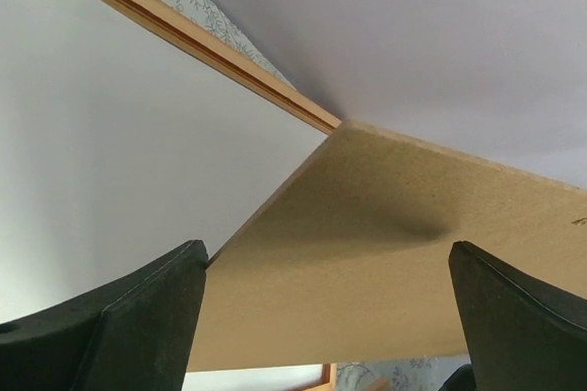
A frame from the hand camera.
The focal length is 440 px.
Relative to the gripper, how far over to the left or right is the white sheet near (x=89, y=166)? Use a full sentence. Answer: Seen from the wrist camera, the white sheet near (x=89, y=166) is offset from the fingertips by 17.1 centimeters left.
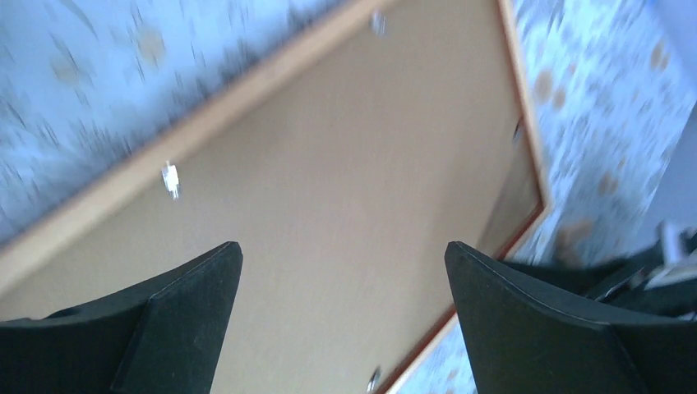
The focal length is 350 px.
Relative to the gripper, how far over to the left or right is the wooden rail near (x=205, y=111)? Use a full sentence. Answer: Seen from the wrist camera, the wooden rail near (x=205, y=111) is offset from the fingertips by 8.6 centimeters left.
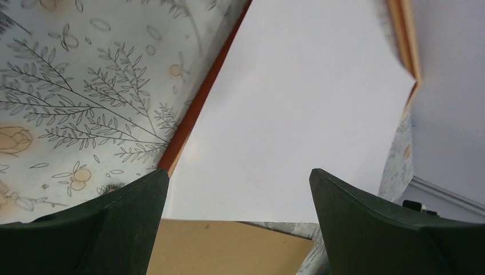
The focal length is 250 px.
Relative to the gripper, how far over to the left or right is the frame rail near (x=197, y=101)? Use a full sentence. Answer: Seen from the wrist camera, the frame rail near (x=197, y=101) is offset from the fingertips by 3.6 centimeters left.
